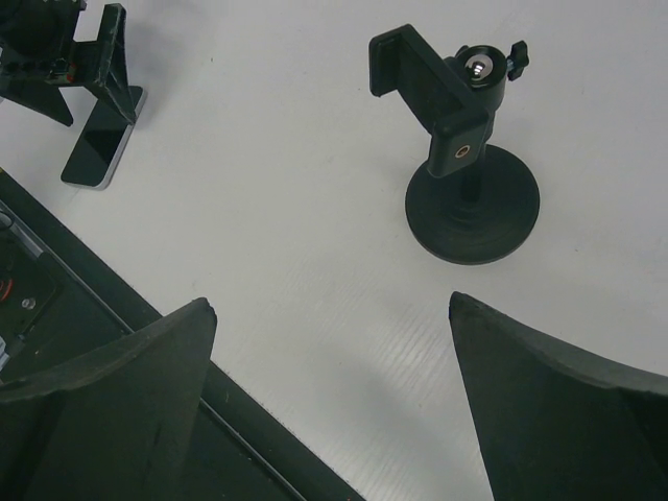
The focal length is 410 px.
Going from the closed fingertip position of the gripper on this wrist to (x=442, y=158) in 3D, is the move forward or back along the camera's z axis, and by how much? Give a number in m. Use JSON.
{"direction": "forward", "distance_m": 0.036}

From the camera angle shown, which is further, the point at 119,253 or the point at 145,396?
the point at 119,253

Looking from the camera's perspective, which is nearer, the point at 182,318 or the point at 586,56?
the point at 182,318

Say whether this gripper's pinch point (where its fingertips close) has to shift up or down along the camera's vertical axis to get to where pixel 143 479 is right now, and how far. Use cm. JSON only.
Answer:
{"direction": "down", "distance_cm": 3.5}

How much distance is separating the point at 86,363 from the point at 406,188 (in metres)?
0.328

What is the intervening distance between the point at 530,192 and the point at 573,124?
81mm

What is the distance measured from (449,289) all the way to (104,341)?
0.346 metres

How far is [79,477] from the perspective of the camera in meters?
0.072

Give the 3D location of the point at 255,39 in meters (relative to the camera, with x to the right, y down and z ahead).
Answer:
(-0.098, -0.264, 0.493)

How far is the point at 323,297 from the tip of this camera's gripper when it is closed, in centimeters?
22.1

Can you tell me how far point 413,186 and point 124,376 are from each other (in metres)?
0.315

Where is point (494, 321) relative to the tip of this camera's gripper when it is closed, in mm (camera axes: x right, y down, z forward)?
(45, 1, -38)

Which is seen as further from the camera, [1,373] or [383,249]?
[1,373]

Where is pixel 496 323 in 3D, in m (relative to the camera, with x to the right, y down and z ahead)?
(0.044, 0.018, 0.111)

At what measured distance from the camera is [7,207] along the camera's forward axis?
0.524m

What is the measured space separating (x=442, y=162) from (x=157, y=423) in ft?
0.504

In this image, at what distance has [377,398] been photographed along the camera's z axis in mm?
331

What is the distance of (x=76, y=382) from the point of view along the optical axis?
0.250ft

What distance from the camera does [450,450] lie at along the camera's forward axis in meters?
0.306

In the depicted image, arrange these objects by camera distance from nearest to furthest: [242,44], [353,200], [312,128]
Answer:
[353,200]
[312,128]
[242,44]

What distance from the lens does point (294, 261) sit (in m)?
0.388

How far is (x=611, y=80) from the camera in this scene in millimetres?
359

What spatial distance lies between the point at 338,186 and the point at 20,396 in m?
0.350

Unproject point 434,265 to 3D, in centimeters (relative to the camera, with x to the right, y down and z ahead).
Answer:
(8.6, 0.8, 35.1)

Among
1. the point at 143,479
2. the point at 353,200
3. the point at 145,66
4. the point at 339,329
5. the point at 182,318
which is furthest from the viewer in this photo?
the point at 145,66

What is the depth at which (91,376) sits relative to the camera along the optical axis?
0.262 feet

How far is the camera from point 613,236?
320mm
